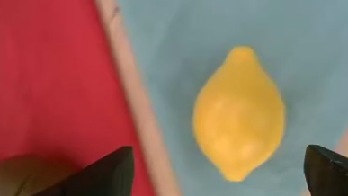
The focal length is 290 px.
I'm aiming for the light-blue cloth @ (317, 24): left or right from here? Right.
Left or right of the claw is the yellow toy lemon @ (239, 113)? Right.
How much does the wrist need to advance for the fingertips to be even with the yellow toy lemon @ (239, 113)? No need to be exact. 2 centimetres.
Find the distance between the light-blue cloth @ (317, 24) and the camera. No need to be exact. 15 centimetres.
What's the vertical misalignment between the gripper heading and the yellow toy lemon @ (239, 113), seen in the wrist cam? No need to be exact. Up by 1 centimetre.
